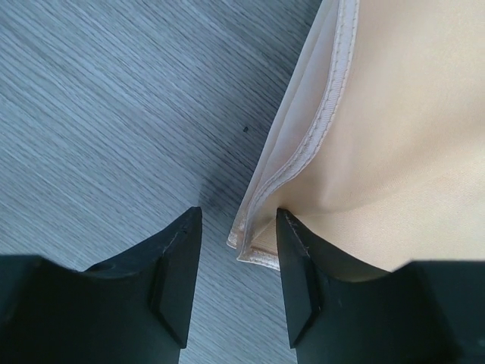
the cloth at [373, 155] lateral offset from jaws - 2.4 inches right.
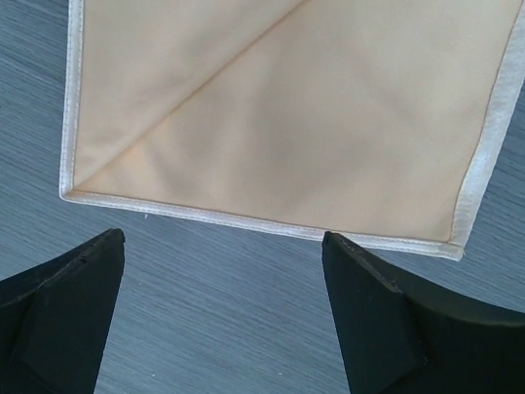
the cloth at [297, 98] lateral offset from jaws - 1.6 inches right.
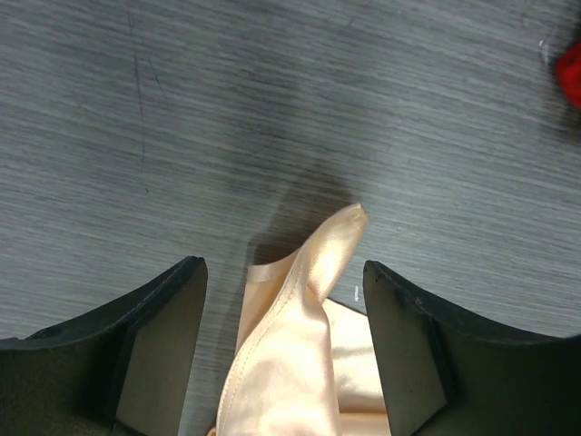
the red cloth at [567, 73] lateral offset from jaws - 4.7 inches right.
